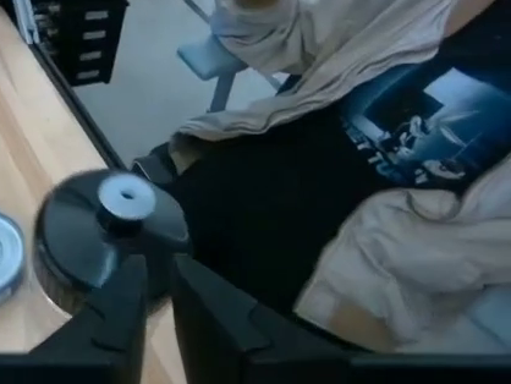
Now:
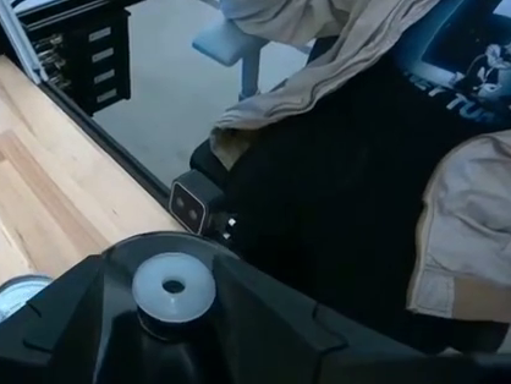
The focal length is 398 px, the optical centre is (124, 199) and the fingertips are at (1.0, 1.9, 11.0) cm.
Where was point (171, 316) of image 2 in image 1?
[123, 212]
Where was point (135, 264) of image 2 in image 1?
[100, 179]
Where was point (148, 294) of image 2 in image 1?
[109, 196]
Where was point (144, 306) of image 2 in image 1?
[106, 203]
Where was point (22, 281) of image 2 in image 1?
out of view
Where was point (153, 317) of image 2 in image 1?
[109, 211]
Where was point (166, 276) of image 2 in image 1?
[124, 188]
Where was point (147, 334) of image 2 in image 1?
[103, 227]
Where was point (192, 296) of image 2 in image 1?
[139, 203]
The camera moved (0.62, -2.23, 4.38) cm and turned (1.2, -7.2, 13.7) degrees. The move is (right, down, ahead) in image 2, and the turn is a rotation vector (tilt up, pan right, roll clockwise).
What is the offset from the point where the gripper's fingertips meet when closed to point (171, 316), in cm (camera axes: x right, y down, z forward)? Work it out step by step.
Same point in image 1: (123, 212)
Lens distortion: small
With the camera's turn undone = (123, 212) rotated by (-1.2, 7.2, -13.7) degrees = (177, 214)
Disparity in y = 214 − 316 = -102 px
Pixels from centre = 214 − 199 = 15 px
Depth = (focal length × move down − pixels from centre × move ahead) ÷ disparity = (398 × (-2.23) − 15 × 4.38) ÷ (-102) = (-887.54 − 65.7) ÷ (-102) = -953.24 ÷ (-102) = 9.3 cm
Right of the camera = (x − centre x) × depth ÷ focal length = (171 − 124) × 9.3 ÷ 398 = 1.1 cm
Down from the camera = (y − centre y) × depth ÷ focal length = (316 − 199) × 9.3 ÷ 398 = 2.7 cm
Offset = (right, down, depth) − fingertips = (1.1, 2.7, 9.3) − (1.0, 1.9, 11.0) = (0.1, 0.8, -1.7) cm
Is that point where the fingertips would close? yes
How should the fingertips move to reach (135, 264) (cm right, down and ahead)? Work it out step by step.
Same point in image 1: (100, 179)
Lens distortion: small
With the camera's turn undone = (100, 179) rotated by (-1.2, 7.2, -13.7) degrees = (147, 188)
Disparity in y = 188 − 264 = -76 px
Pixels from centre = 188 − 199 = -11 px
Depth = (focal length × move down − pixels from centre × move ahead) ÷ disparity = (398 × (-2.23) − (-11) × 4.38) ÷ (-76) = (-887.54 − (-48.18)) ÷ (-76) = -839.36 ÷ (-76) = 11.0 cm
Right of the camera = (x − centre x) × depth ÷ focal length = (135 − 124) × 11.0 ÷ 398 = 0.3 cm
Down from the camera = (y − centre y) × depth ÷ focal length = (264 − 199) × 11.0 ÷ 398 = 1.8 cm
Offset = (right, down, depth) − fingertips = (0.3, 1.8, 11.0) − (1.0, 1.9, 11.0) = (-0.7, -0.1, 0.0) cm
Is that point where the fingertips would close? yes
